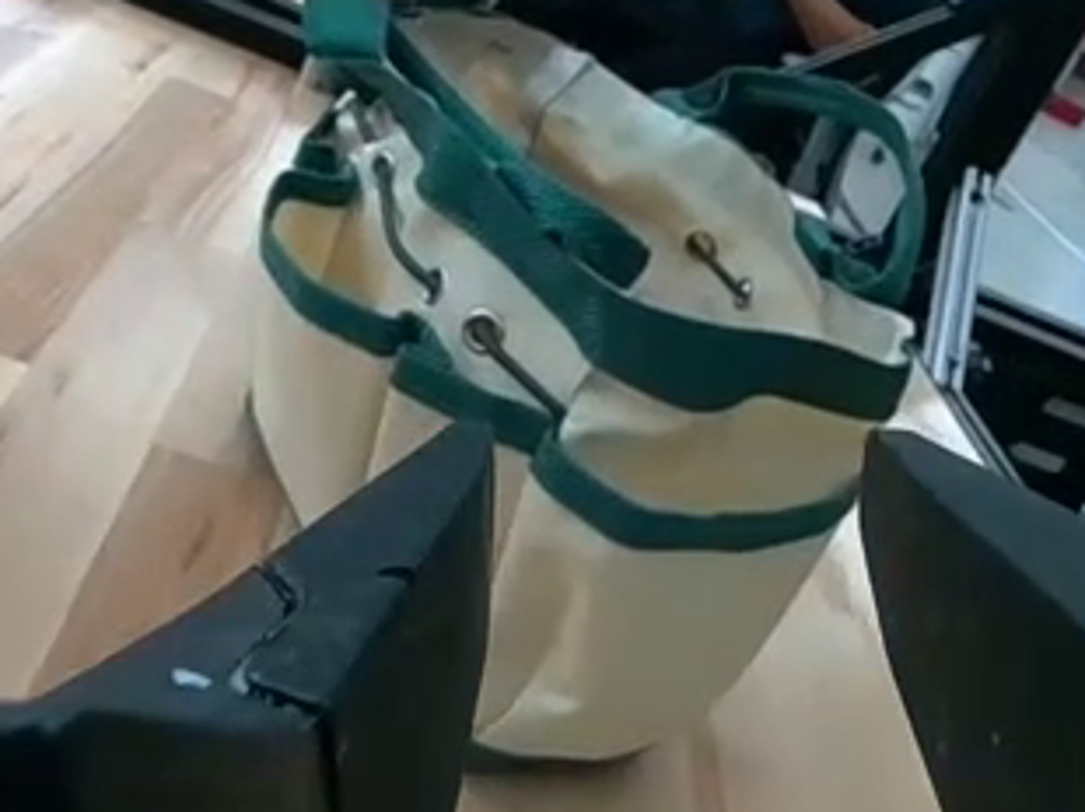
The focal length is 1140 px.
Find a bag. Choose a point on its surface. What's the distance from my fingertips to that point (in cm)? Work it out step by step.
Where the fingertips would meet: pixel (682, 499), depth ≈ 11.0 cm
Bag: pixel (558, 278), depth ≈ 24.2 cm
Forward = object depth − fingertip depth = 24.2 − 11.0 = 13.2 cm
Right of the fingertips ≈ -1.4 cm
Down from the fingertips ≈ -2.4 cm
Straight-line distance = √(forward² + right² + down²) = √(13.2² + (-1.4)² + (-2.4)²) = 13.5 cm
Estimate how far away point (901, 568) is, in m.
0.094
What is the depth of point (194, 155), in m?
0.502
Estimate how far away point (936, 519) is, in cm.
8.6
